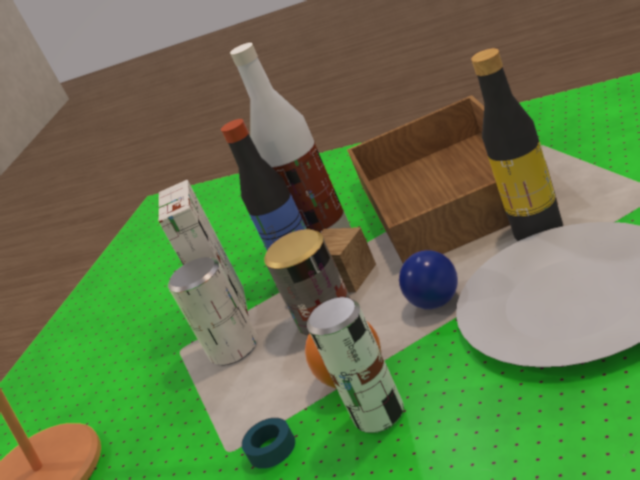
which is nearer, the bottle near (515, 153) or the point at (398, 219)
The bottle near (515, 153).

The ball near (428, 280) vs the can near (355, 364), which is nearer the lens?
The can.

Which is further into the scene, the point at (367, 412) or the point at (45, 375)?
The point at (45, 375).

